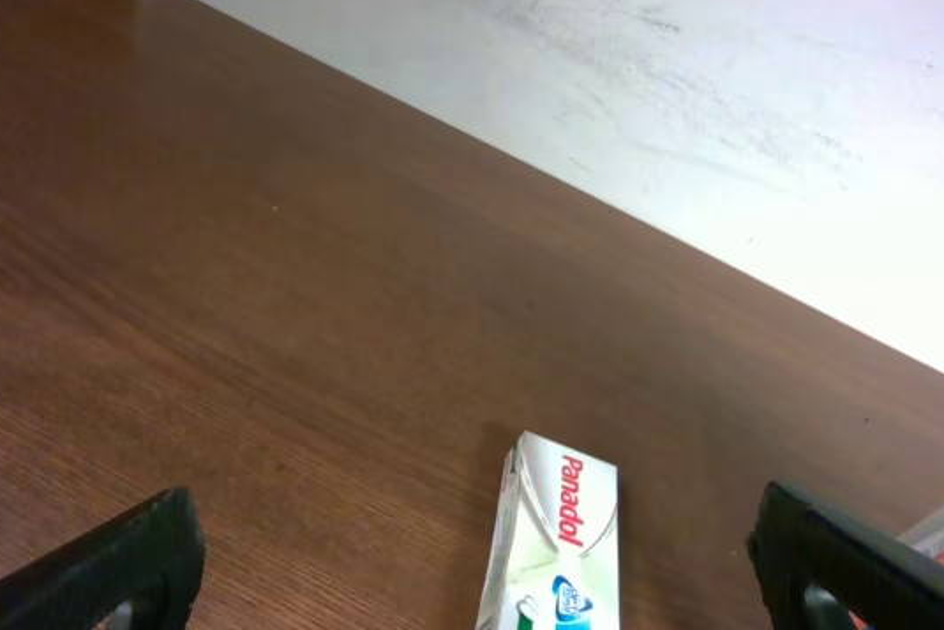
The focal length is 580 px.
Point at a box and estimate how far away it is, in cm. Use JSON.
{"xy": [549, 588], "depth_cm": 22.3}
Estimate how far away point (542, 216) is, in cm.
52.7
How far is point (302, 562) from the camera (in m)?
0.224
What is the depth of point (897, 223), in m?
0.530
